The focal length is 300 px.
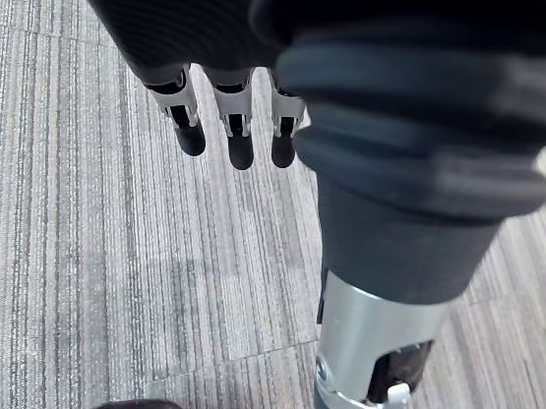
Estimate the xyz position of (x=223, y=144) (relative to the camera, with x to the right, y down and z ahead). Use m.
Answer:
(-0.073, -0.092, 0.458)

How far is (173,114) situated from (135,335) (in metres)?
0.30

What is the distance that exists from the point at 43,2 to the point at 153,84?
0.45m

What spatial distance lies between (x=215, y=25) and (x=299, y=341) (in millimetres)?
421

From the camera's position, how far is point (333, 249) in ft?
0.23

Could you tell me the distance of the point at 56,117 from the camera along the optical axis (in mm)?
384

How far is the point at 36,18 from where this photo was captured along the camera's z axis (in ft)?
1.32

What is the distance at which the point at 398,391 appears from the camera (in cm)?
8.0

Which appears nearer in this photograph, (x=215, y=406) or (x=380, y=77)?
(x=380, y=77)

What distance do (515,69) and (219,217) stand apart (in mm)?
398

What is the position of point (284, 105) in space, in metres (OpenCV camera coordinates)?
(0.005, -0.043, 0.130)

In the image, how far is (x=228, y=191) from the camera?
17.29 inches

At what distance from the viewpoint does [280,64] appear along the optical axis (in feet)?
0.20

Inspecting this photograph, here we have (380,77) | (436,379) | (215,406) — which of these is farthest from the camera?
(436,379)

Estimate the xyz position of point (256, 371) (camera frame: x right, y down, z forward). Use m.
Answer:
(-0.020, 0.211, 0.385)

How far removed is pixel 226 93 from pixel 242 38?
0.06 meters

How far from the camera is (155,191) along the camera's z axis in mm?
403

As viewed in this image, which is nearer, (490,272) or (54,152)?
(54,152)

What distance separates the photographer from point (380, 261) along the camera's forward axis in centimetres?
6.3

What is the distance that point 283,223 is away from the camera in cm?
45.8

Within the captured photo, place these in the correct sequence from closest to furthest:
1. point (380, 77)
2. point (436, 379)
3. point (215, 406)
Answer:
1. point (380, 77)
2. point (215, 406)
3. point (436, 379)

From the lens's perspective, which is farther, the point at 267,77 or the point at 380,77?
the point at 267,77

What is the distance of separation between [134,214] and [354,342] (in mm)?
365
